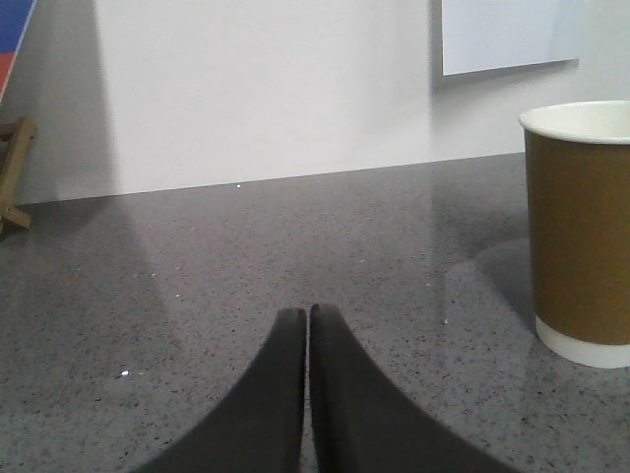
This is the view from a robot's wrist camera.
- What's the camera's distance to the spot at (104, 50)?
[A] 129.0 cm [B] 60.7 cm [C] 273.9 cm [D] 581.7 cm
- B
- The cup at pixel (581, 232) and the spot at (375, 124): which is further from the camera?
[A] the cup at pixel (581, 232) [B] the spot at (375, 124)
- B
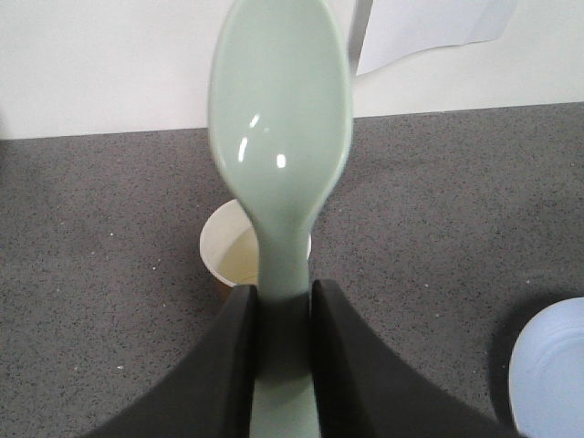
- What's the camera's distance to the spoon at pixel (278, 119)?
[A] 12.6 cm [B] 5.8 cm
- A
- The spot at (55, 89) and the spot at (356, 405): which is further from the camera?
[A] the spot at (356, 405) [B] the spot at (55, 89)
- B
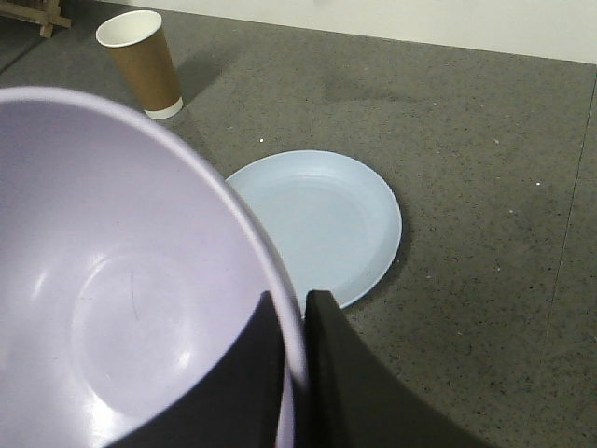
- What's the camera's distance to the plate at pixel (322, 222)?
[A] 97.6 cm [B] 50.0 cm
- B
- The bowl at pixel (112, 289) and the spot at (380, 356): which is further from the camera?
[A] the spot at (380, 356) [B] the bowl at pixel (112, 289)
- A
